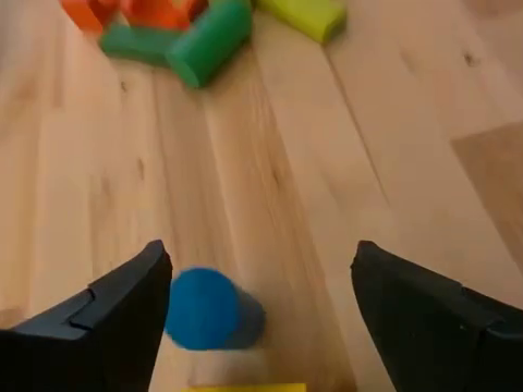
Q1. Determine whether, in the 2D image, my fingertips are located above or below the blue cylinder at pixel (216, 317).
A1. Above.

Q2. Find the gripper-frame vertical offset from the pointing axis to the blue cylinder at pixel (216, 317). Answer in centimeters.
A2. Down: 3.2 cm.

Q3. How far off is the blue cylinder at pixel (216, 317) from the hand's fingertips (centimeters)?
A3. 3.8 cm.

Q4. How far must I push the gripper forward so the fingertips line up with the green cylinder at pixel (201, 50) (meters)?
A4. 0.154 m.

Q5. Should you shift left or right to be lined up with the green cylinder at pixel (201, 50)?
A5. Left.

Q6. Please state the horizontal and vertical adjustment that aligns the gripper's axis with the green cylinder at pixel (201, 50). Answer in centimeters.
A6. Left: 2.8 cm, then up: 6.8 cm.

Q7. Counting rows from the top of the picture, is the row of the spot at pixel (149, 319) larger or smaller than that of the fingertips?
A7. Larger.

